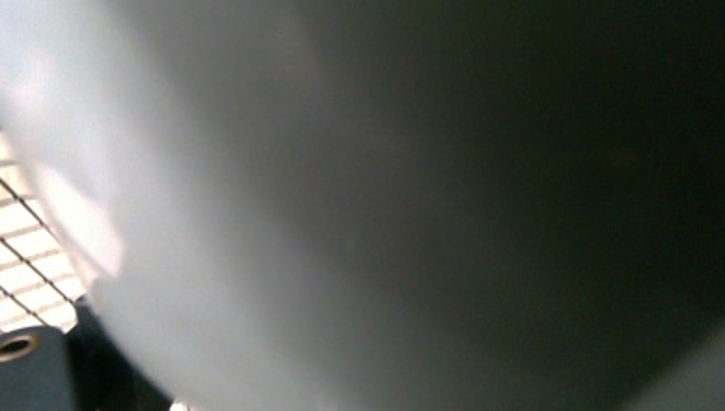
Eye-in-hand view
measured depth of point 32,382: 0.054 m
point 58,361 ↔ point 25,374 distance: 0.004 m
point 25,374 range from camera: 0.055 m
